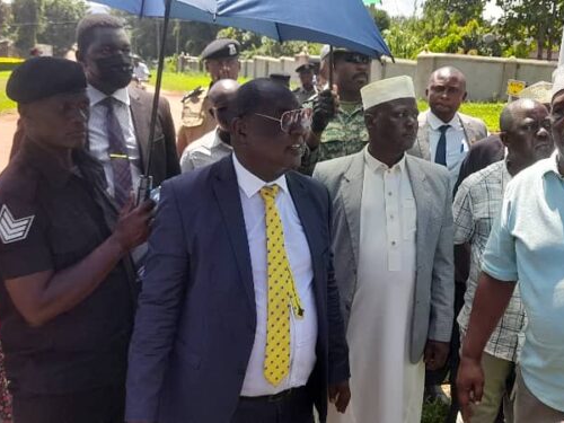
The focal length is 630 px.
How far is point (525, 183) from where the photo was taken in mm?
2334

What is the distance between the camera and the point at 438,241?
2987 millimetres

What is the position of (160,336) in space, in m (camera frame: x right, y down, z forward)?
(-0.41, 0.42, 2.16)

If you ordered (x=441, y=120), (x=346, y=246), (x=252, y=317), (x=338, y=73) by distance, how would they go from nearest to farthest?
(x=252, y=317)
(x=346, y=246)
(x=338, y=73)
(x=441, y=120)

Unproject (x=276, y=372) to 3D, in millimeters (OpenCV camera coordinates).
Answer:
(-17, 565, 2223)

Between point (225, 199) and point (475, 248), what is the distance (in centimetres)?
155

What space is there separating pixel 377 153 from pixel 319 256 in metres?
0.92

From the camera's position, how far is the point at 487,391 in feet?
10.3

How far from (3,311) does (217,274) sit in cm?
81

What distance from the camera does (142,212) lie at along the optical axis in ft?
7.54

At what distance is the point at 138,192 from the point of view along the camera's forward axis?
95.6 inches

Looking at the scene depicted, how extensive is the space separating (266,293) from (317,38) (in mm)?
1347

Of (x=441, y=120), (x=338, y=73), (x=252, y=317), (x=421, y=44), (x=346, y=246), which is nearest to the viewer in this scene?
(x=252, y=317)

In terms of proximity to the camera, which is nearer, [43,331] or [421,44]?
[43,331]

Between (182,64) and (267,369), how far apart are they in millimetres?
48113

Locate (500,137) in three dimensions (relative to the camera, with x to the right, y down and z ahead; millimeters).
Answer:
(1273, -434, 3632)

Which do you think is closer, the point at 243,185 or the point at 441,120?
the point at 243,185

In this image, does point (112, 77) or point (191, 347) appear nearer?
point (191, 347)

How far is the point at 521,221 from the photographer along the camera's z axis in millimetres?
2268

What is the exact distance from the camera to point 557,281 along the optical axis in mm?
2153

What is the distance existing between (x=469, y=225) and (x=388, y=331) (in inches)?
28.5

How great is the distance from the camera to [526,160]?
3.27 metres

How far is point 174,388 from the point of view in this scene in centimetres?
223
